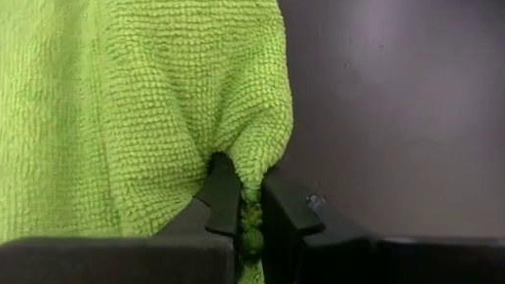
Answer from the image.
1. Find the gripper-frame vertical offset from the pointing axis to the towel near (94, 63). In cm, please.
up 3.5 cm
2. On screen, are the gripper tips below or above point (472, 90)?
below
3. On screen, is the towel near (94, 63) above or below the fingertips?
above
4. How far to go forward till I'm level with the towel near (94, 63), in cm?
about 2.2 cm
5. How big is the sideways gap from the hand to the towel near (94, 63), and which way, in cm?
left 5.6 cm
